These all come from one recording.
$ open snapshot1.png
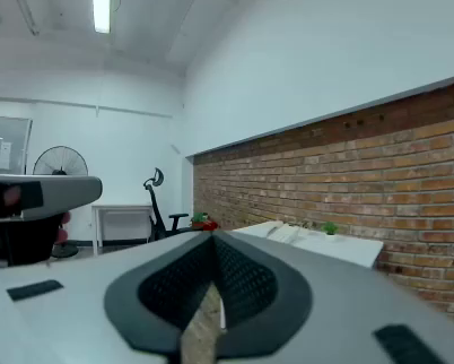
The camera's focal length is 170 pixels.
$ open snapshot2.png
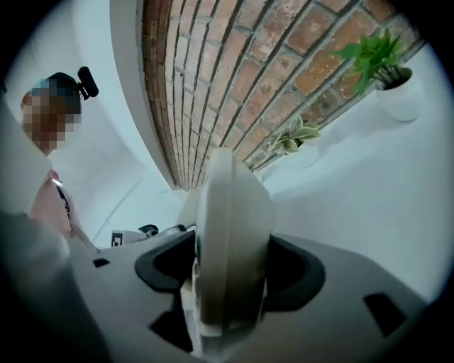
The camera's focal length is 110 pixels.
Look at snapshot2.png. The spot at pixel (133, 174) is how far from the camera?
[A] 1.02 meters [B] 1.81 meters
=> [B] 1.81 meters
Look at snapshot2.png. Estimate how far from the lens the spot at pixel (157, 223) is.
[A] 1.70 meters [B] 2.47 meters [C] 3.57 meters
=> [A] 1.70 meters
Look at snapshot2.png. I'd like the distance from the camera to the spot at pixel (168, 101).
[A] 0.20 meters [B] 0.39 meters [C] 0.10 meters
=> [B] 0.39 meters
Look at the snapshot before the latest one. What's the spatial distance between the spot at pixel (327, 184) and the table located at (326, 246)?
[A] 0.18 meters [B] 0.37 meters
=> [B] 0.37 meters
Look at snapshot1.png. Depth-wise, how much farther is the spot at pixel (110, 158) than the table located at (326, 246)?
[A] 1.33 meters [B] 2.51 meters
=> [A] 1.33 meters
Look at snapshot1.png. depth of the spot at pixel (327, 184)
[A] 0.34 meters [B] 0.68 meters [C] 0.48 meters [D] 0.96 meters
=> [D] 0.96 meters
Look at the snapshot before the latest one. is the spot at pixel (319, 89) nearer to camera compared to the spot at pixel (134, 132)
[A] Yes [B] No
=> [A] Yes
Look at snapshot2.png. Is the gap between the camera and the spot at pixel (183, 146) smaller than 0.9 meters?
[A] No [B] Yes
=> [B] Yes
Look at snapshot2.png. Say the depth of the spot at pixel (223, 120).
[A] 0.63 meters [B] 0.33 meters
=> [B] 0.33 meters
